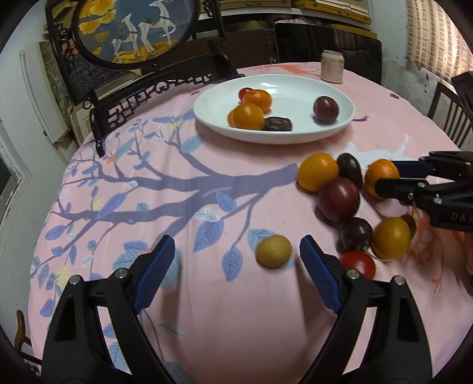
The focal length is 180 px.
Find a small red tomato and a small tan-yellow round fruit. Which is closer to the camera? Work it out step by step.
Small red tomato: pixel (359, 264), depth ≈ 9.2 cm
Small tan-yellow round fruit: pixel (273, 251), depth ≈ 11.8 cm
Compare the depths: 9.2 < 11.8
Closer to the camera: small red tomato
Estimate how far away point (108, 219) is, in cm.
17.8
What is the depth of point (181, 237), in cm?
15.2
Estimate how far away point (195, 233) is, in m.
0.15
